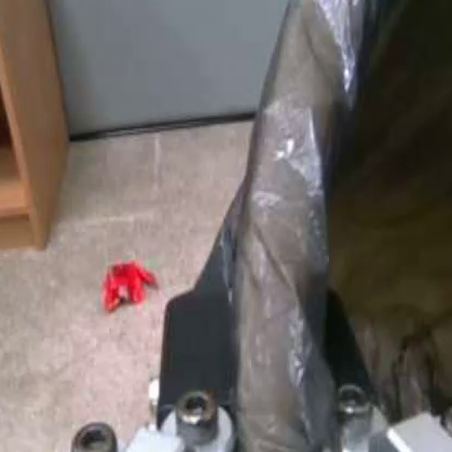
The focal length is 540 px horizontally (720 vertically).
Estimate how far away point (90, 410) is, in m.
0.703
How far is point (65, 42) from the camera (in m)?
1.130
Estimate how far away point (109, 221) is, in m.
1.001
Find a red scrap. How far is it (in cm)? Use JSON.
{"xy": [125, 281], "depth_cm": 84.5}
